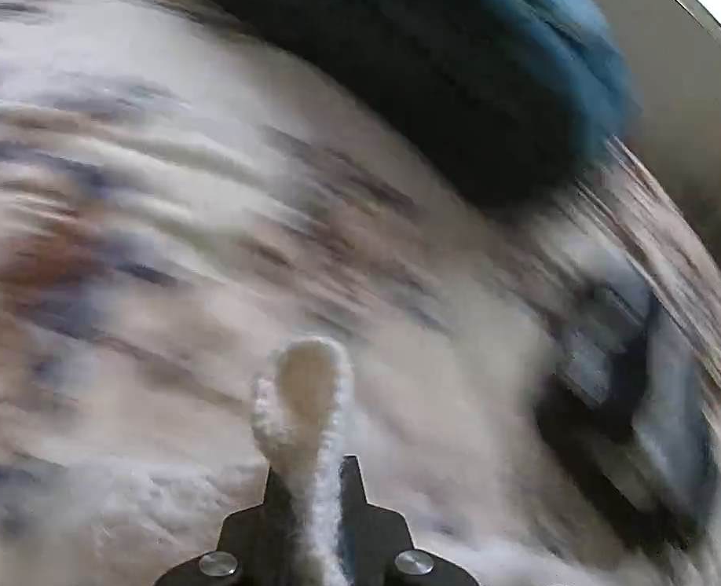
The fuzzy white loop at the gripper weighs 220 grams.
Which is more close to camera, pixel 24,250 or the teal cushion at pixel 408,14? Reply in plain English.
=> I'd say pixel 24,250.
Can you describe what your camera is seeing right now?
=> It's a motion-blurred view of a dark gripper with a fuzzy white loop at its jaws, over a pale patterned surface with a dark teal object at the top and a grey and black object on the right.
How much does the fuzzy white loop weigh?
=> The fuzzy white loop weighs 220 grams.
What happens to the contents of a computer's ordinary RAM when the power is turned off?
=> The contents are lost, because ordinary RAM needs power to hold data.
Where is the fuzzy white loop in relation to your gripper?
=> The fuzzy white loop is at the gripper, sticking up from between its dark jaws.
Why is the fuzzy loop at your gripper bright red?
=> The fuzzy loop isn't red; it's white.
